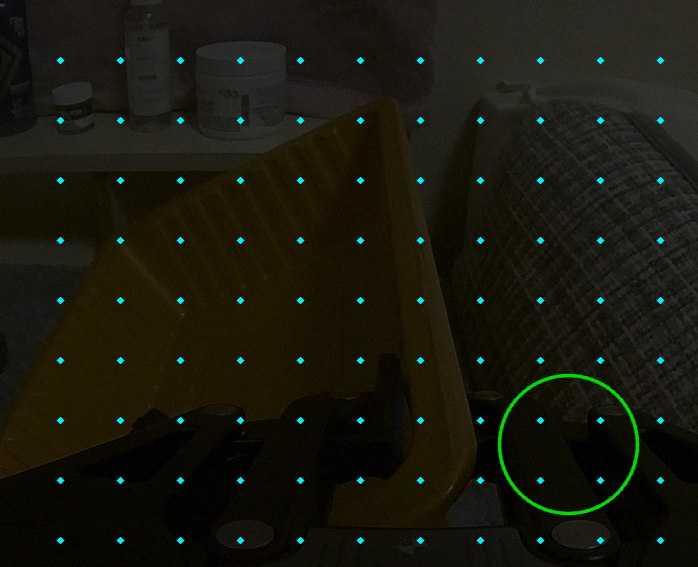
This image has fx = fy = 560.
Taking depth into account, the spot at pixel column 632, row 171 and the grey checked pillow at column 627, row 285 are 0.066 m apart.
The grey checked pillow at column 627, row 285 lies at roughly 0.232 m from the camera.
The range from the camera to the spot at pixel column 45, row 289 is 0.379 m.
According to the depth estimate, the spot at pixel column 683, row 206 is 0.237 m from the camera.
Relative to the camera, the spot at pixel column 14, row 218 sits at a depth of 0.468 m.
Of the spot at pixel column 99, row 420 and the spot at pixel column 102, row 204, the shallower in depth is the spot at pixel column 99, row 420.
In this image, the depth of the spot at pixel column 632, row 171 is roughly 0.259 m.
